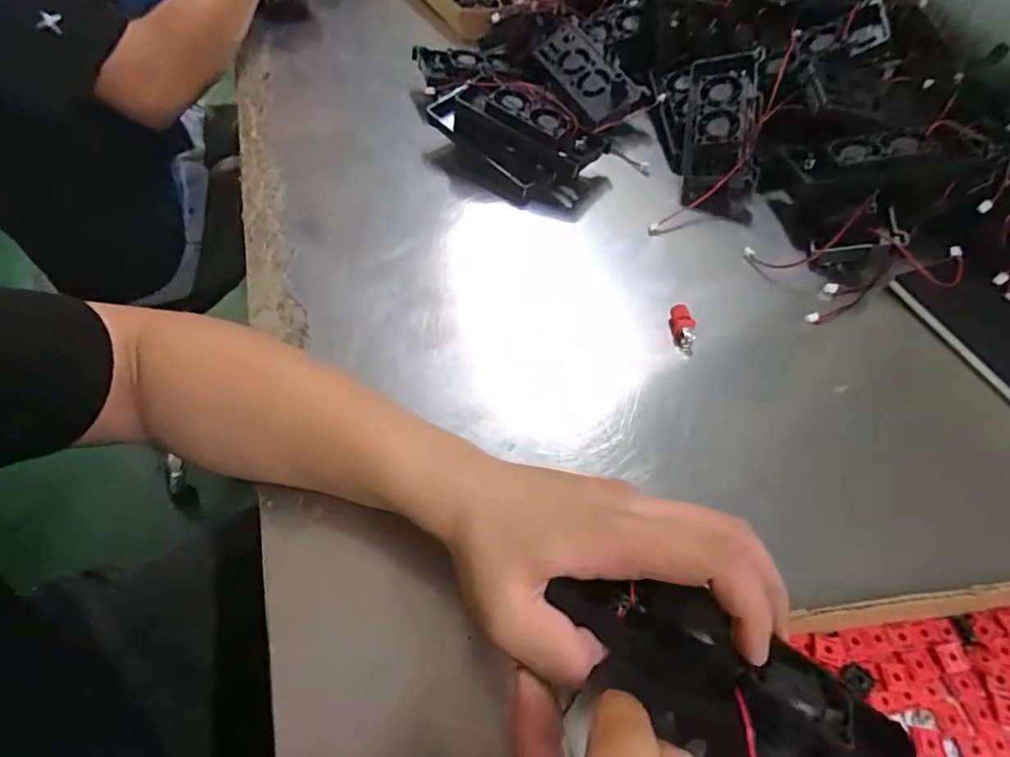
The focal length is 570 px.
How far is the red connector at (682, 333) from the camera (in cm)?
44.6
